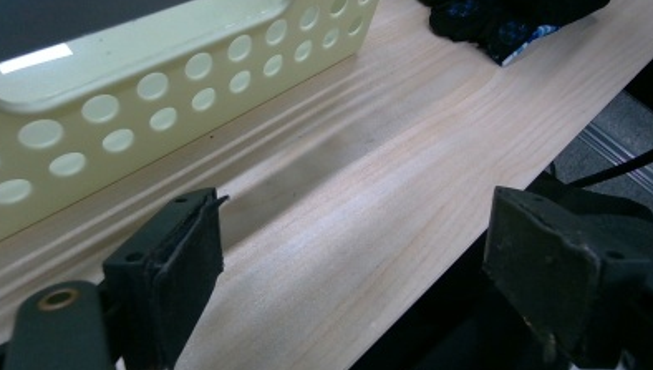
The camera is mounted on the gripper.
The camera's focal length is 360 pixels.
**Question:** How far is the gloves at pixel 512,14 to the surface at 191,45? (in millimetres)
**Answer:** I'd say 182 millimetres.

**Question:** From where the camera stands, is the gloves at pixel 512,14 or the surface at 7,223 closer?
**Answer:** It's the surface at 7,223.

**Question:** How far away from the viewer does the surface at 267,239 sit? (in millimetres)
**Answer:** I'd say 125 millimetres.

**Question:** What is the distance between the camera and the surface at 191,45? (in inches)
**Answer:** Roughly 4.0 inches.

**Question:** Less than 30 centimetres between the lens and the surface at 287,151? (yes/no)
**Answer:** Yes.

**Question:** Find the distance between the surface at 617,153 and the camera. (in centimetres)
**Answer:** Approximately 106.0 centimetres.

